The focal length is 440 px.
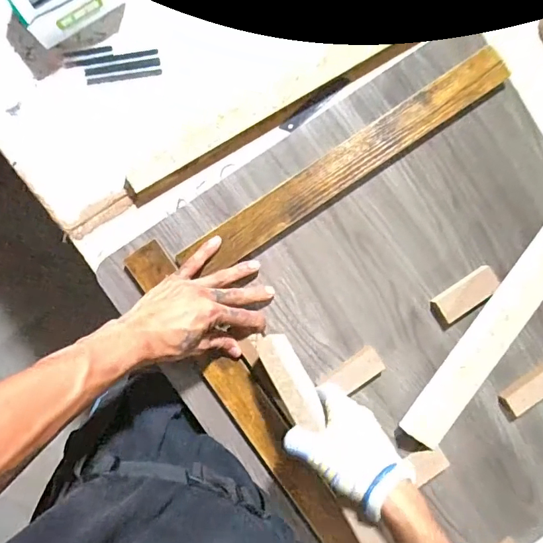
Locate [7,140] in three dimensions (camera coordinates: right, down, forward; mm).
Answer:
(-304, -151, 507)

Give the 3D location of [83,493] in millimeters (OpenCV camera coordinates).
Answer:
(-138, 163, 323)

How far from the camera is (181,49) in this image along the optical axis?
20.17 inches

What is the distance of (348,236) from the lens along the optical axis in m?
0.530

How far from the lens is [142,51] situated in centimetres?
51.2

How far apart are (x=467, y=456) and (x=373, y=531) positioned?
0.760 feet

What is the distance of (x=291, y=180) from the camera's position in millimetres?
509

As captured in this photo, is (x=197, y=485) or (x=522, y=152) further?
(x=522, y=152)

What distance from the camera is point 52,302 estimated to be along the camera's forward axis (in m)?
1.246

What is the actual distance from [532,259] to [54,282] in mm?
1180

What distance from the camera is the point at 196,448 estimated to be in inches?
19.45

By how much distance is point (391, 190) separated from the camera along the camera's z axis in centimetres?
53.1

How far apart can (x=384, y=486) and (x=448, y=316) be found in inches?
9.20

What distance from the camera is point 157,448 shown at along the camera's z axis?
47.3cm

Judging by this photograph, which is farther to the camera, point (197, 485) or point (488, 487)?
point (488, 487)

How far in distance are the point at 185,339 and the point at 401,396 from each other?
0.287m

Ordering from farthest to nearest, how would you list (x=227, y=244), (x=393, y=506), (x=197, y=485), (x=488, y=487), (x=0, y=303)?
(x=0, y=303) → (x=488, y=487) → (x=227, y=244) → (x=197, y=485) → (x=393, y=506)

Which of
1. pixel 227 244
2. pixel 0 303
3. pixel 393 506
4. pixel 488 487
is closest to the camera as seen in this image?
pixel 393 506

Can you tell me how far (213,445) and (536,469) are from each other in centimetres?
41.8

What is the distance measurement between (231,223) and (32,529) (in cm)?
33.3

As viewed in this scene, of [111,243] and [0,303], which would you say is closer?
[111,243]

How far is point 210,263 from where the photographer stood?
1.658ft

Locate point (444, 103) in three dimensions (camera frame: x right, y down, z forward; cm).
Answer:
(20.2, -19.7, 51.5)
